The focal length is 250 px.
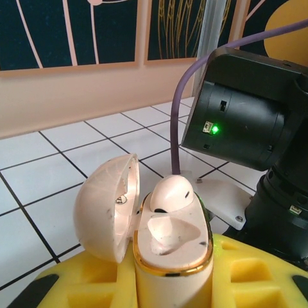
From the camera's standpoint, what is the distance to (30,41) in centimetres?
48.2

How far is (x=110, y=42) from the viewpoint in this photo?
590 mm

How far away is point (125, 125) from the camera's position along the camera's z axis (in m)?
0.581

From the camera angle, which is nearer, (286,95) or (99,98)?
(286,95)

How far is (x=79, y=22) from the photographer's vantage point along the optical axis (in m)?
0.525

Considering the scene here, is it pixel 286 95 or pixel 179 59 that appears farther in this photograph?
pixel 179 59

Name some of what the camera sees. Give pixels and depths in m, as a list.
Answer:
- pale pink charging case (171, 260): 0.063 m

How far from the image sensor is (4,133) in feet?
1.711

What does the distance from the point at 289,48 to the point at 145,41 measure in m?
0.374

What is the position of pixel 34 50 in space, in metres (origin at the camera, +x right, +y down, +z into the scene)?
(-0.228, -0.198, 0.493)

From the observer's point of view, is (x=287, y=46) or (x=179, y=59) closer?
(x=287, y=46)

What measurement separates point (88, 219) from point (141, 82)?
26.46 inches

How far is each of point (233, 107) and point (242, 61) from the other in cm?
2.5

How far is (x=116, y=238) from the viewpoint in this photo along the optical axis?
0.218 feet

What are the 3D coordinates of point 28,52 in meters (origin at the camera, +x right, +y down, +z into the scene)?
(-0.236, -0.192, 0.488)

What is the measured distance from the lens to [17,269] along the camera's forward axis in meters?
0.266

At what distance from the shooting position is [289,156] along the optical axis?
0.544 feet

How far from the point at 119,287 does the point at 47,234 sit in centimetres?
28.1
